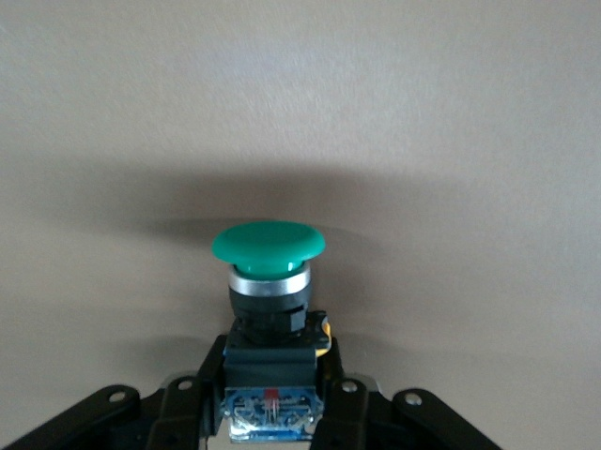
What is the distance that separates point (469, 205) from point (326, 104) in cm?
7.0

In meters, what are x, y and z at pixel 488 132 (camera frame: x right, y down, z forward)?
(0.072, -0.036, 0.140)

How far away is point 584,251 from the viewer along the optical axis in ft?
0.492

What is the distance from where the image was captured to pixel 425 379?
0.161 meters

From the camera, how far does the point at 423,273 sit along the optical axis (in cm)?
15.1

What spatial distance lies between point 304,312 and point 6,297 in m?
0.129

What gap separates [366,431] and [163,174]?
11.4 cm

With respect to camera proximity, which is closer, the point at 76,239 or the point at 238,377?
the point at 238,377

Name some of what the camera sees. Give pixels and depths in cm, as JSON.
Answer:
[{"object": "green-capped button", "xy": [269, 247], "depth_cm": 11.8}]

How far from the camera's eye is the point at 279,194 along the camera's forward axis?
0.144m

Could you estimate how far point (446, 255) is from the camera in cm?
15.0

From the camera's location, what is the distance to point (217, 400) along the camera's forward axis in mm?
127

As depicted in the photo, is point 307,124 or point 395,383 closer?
point 307,124

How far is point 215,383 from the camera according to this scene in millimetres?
124

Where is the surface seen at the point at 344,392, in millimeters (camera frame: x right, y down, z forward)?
(13, 52, 113)

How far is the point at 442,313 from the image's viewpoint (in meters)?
0.155

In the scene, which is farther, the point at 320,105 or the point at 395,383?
the point at 395,383

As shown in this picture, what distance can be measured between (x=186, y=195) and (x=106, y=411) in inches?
3.06
